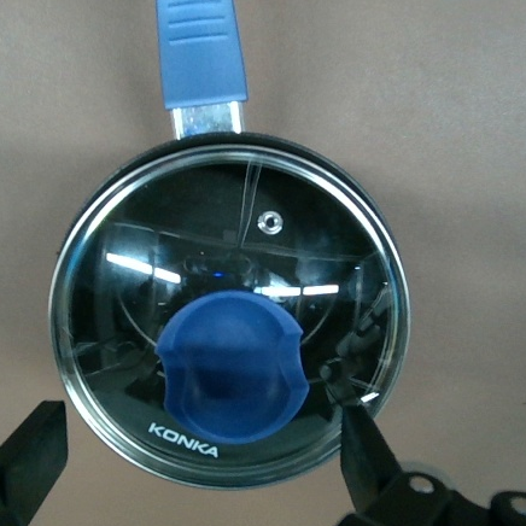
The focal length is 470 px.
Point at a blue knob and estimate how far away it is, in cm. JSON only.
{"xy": [233, 364], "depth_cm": 18.0}
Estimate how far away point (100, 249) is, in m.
0.213
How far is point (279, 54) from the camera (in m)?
0.270
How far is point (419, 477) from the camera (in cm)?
10.8
